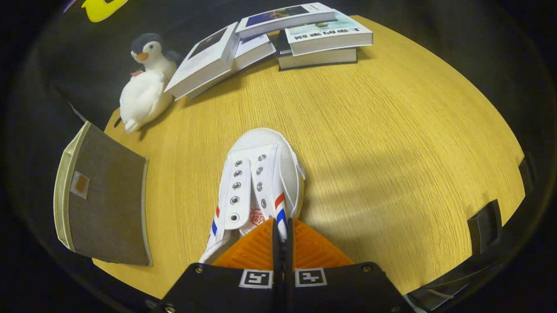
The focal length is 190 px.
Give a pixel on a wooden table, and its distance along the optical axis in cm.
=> [398, 122], 22.3 centimetres
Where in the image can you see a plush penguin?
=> [145, 85]
